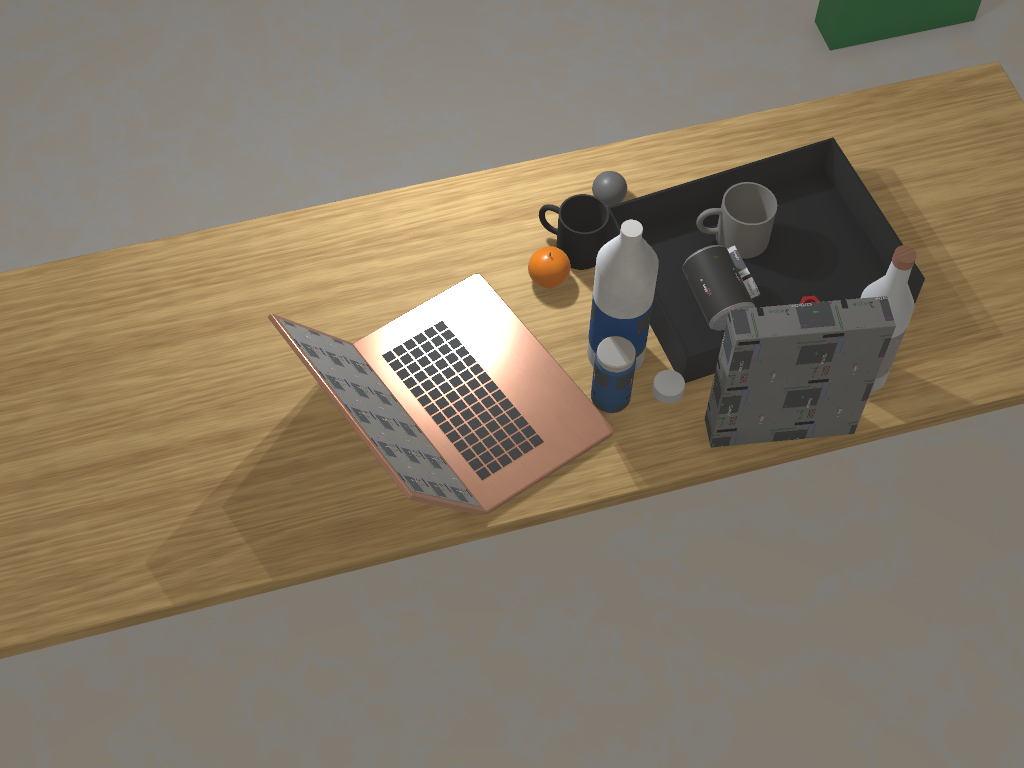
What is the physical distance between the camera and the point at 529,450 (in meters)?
2.364

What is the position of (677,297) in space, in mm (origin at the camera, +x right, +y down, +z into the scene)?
(258, -135, 2525)

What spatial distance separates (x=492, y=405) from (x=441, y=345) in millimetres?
132

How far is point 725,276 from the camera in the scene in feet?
7.867

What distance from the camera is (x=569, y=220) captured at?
2.559 metres

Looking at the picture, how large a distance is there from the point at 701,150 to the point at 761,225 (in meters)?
0.247

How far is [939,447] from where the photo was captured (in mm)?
3165

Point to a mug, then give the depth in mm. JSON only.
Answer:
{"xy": [743, 219], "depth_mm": 2604}

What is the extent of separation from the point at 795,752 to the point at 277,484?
3.579 feet

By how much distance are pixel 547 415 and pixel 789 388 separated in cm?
36.3

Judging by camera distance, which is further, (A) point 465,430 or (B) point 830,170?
(B) point 830,170

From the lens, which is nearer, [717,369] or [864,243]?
[717,369]

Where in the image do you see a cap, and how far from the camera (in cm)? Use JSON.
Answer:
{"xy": [668, 386], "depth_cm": 241.6}

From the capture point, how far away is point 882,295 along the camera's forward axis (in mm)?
2264

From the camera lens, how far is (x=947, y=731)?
2858 mm

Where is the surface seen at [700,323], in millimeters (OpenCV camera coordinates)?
(291, -94, 2500)

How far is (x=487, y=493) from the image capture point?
232.7 cm

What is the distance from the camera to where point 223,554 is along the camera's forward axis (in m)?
2.282

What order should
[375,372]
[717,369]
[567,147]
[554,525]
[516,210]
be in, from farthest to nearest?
[567,147] > [554,525] > [516,210] > [375,372] > [717,369]
